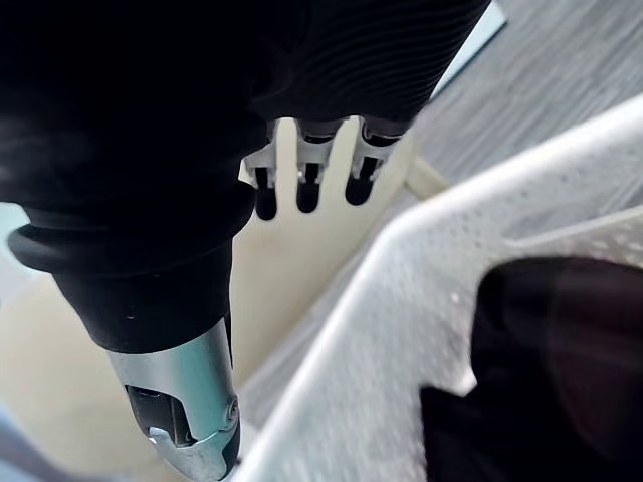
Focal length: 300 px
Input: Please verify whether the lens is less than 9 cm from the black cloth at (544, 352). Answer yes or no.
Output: No.
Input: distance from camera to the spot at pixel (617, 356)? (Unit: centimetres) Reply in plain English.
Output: The spot at pixel (617, 356) appears at a camera distance of 13.3 cm.
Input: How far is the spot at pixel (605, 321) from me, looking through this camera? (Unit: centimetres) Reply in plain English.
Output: The estimated depth of the spot at pixel (605, 321) from the camera is 14.6 cm.
